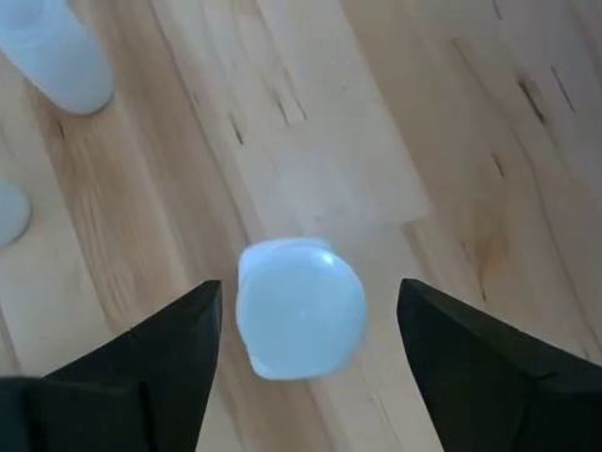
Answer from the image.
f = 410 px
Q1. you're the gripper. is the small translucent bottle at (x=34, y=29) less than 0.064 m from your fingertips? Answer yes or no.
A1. no

